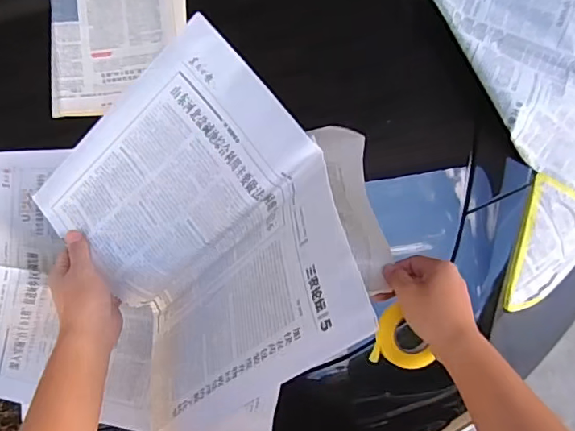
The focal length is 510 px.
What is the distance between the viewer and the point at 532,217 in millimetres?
828

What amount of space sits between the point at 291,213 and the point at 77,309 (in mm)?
226

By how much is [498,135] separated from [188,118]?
19.04 inches

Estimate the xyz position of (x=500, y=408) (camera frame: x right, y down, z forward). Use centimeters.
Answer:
(17.9, 16.9, 45.4)

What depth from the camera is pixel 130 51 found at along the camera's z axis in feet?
2.451

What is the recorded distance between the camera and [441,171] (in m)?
0.818

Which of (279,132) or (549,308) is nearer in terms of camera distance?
(279,132)

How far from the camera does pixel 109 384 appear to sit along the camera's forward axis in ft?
1.939

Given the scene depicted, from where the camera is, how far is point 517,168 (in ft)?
2.681

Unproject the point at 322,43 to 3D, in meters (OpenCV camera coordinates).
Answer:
(0.043, -0.245, 0.776)

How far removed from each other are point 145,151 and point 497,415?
0.418 metres

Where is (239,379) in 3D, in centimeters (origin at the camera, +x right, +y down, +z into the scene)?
(-4.2, 13.8, 41.2)

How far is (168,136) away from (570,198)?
0.625 meters

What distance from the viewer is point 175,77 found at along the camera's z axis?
1.722 ft

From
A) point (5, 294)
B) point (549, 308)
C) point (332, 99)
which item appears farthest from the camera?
point (549, 308)

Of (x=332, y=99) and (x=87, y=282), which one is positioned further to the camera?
(x=332, y=99)

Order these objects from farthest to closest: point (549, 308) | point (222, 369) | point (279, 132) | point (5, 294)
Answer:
1. point (549, 308)
2. point (5, 294)
3. point (279, 132)
4. point (222, 369)

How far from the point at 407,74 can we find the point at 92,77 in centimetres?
46.4

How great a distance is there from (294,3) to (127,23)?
24.6 cm

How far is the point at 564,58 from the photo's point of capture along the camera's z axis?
2.736 ft

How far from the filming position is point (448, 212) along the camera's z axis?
811 millimetres

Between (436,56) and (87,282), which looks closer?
(87,282)

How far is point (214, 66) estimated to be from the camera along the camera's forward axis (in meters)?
0.518
